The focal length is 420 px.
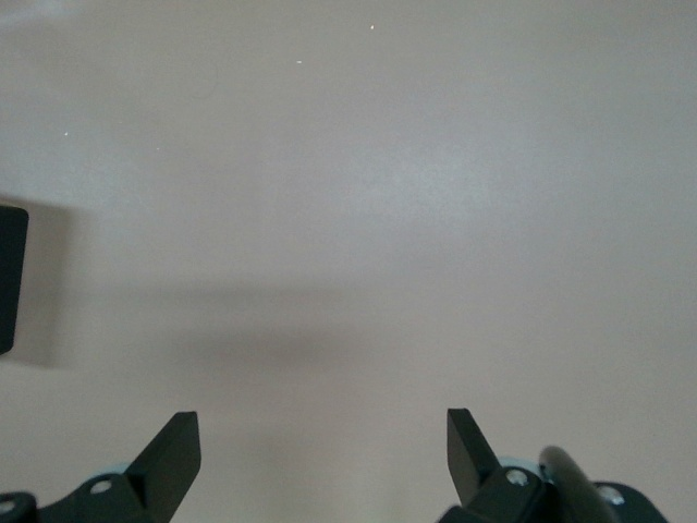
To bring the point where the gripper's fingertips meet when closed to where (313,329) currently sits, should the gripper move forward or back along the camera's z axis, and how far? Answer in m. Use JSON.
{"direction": "forward", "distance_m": 0.470}

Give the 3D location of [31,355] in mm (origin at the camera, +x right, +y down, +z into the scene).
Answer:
(-499, 144, 650)

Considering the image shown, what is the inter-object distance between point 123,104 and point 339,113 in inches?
12.42

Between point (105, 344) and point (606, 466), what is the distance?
0.79 meters

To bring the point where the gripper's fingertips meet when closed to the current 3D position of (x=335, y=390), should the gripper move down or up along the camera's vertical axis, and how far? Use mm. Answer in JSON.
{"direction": "down", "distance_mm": 134}

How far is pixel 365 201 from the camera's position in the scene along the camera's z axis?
0.61 m

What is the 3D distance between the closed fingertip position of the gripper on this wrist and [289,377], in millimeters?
499

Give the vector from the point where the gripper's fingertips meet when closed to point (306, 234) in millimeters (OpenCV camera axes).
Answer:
(-55, -101, 457)

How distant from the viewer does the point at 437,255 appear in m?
0.62

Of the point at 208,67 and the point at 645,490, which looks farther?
the point at 645,490

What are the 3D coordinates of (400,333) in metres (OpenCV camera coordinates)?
(0.073, 0.106, 0.631)

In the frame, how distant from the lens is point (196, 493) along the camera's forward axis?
2.178ft

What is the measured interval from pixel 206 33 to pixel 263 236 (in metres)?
0.30

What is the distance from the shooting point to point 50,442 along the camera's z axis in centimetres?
66.2

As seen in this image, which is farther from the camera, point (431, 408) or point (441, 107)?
point (431, 408)

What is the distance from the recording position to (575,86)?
0.59 m

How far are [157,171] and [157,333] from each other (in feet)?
0.80

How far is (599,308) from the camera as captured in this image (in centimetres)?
61.9

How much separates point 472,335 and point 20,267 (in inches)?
27.01

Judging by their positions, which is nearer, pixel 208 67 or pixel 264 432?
pixel 208 67

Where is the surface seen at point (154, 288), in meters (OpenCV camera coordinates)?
(-0.298, 0.038, 0.635)

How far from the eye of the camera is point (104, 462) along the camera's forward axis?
2.177ft

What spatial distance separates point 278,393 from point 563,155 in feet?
1.80

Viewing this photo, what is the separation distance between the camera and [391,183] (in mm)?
610

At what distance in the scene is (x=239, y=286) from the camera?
631 millimetres
